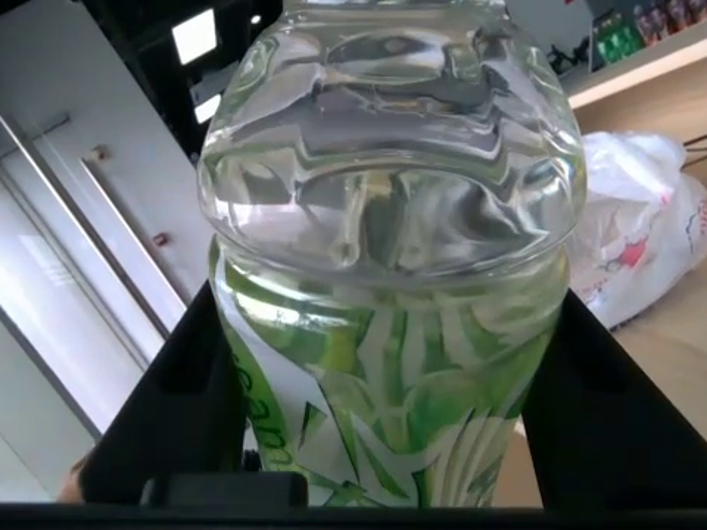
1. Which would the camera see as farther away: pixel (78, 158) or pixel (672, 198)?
Pixel (78, 158)
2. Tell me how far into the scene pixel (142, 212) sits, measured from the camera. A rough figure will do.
About 322 cm
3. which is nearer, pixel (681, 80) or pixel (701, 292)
Pixel (701, 292)
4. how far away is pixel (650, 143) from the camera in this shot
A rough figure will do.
About 52 cm
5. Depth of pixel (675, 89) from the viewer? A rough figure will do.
About 70 cm
